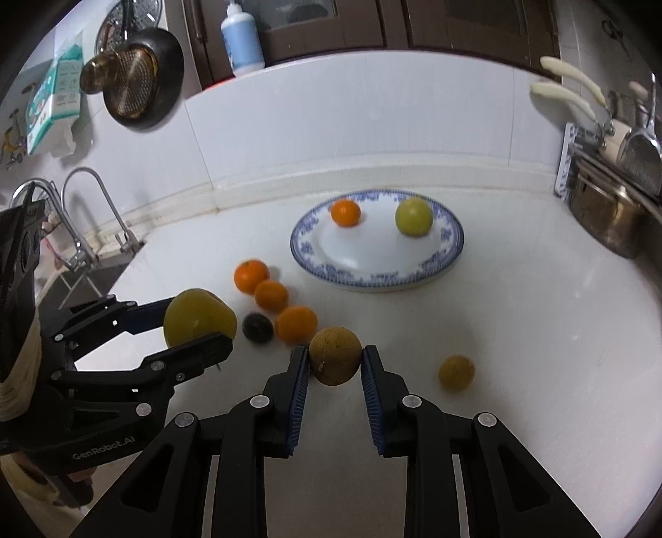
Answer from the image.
Prompt: If the small yellow-brown fruit at x=334, y=350 is tapped gently on its right side as the camera sees it, so it shifts a bit, are the large yellow-green fruit at x=196, y=314 and the small yellow-brown fruit at x=334, y=350 closer together or further apart afterwards?
Response: closer together

Prompt: If a robot told to pick up whichever of the small yellow-brown fruit at x=334, y=350 or the large yellow-green fruit at x=196, y=314 is on the left grabbed the wrong one, which did it grab?
Response: the small yellow-brown fruit

Prompt: Towing the small yellow-brown fruit at x=334, y=350 and the orange at x=251, y=271 away from the lens together, is the orange at x=251, y=271 the trailing one?
Response: no

